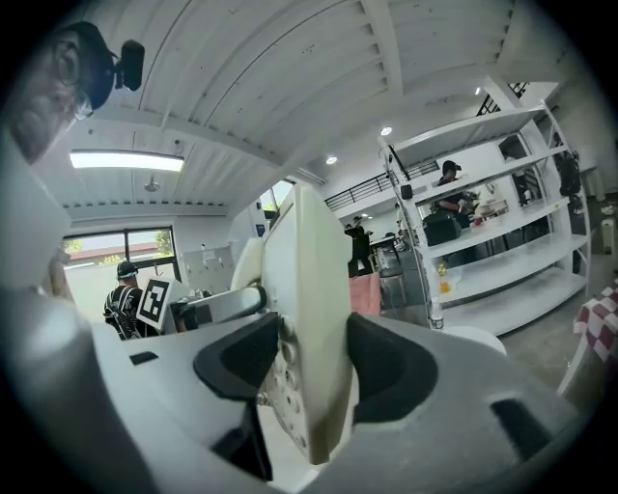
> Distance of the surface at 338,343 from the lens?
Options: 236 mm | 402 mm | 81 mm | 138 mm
81 mm
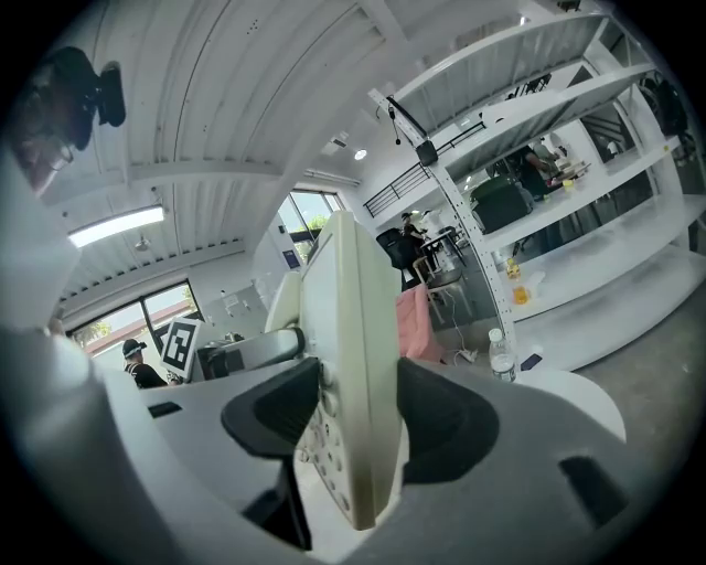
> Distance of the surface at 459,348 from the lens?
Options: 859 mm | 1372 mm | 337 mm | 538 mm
1372 mm
